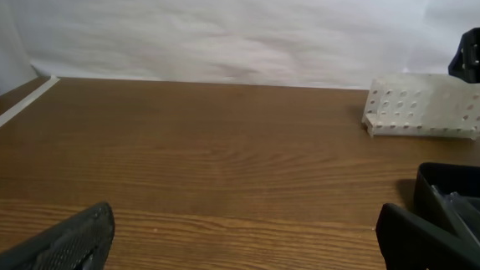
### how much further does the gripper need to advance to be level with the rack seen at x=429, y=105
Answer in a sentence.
Along the tool axis, the rack seen at x=429, y=105 sits beyond the tool tip by 0.332 m.

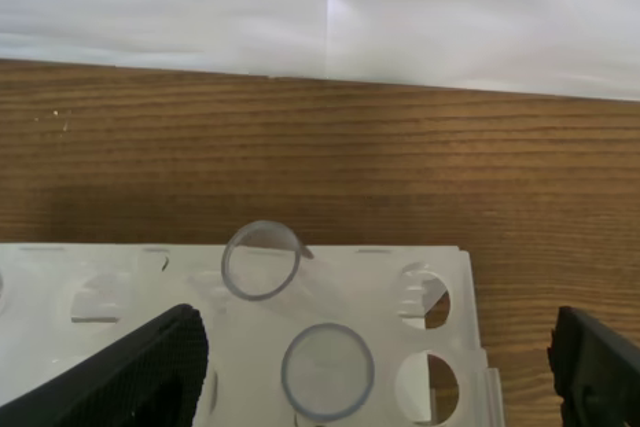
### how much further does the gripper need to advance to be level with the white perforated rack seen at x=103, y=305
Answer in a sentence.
Along the tool axis, the white perforated rack seen at x=103, y=305 sits beyond the tool tip by 0.014 m.

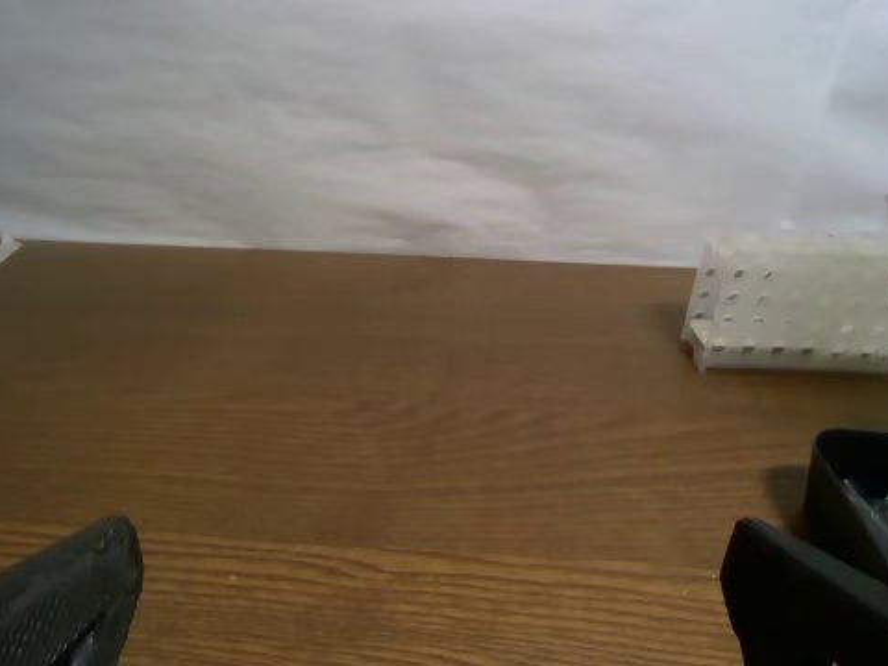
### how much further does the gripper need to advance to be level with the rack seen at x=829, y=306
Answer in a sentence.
Along the tool axis, the rack seen at x=829, y=306 sits beyond the tool tip by 0.332 m.

